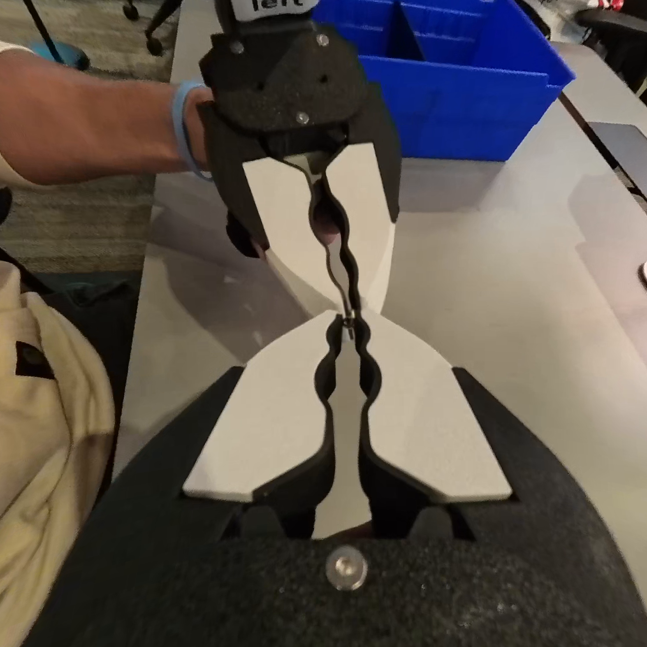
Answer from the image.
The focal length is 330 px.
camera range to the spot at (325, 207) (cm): 17.3
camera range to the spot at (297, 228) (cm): 15.4
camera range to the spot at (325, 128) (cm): 16.3
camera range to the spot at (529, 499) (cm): 5.8
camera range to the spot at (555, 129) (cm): 47.8
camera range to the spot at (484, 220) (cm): 36.5
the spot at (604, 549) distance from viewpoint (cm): 4.9
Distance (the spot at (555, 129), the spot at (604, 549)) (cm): 61.7
